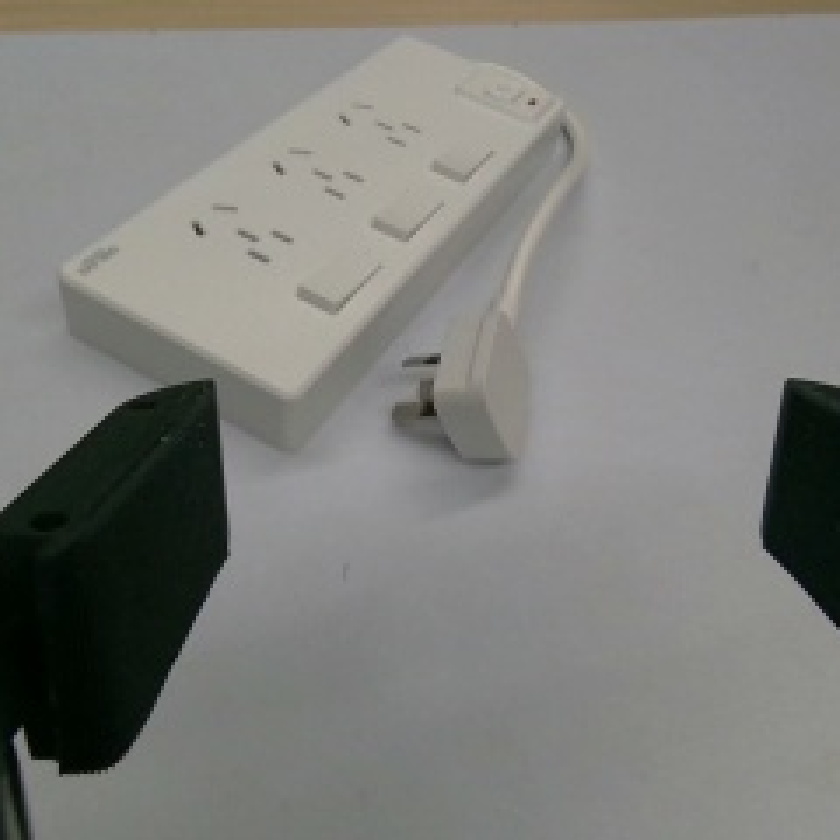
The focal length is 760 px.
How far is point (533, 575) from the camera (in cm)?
20.8
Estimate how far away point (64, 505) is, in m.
0.07
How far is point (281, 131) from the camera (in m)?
0.29
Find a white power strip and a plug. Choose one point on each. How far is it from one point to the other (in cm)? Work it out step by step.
White power strip: pixel (253, 288), depth ≈ 23.1 cm
Plug: pixel (470, 407), depth ≈ 21.0 cm
Gap in the image plane ≈ 7.5 cm
Depth gap = 23.1 − 21.0 = 2.1 cm
Total distance = √(gap in the image plane² + depth gap²) = √(7.5² + 2.1²) = 7.8 cm
